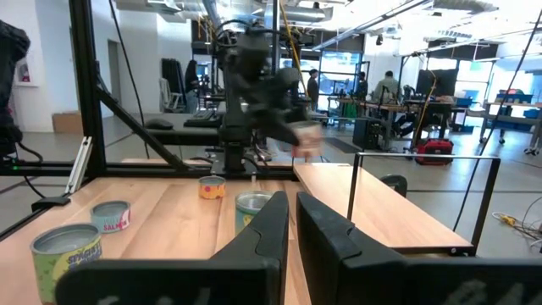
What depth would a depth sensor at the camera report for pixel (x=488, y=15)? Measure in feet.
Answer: Around 15.1 ft
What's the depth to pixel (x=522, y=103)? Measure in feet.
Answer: Around 14.3 ft
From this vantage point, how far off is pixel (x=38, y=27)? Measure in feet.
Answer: Around 13.1 ft
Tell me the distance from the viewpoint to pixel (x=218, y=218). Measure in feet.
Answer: Around 1.8 ft
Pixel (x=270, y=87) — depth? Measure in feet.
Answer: Around 1.7 ft
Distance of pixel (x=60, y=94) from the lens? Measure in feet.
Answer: Around 14.5 ft
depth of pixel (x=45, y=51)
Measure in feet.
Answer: Around 13.5 ft
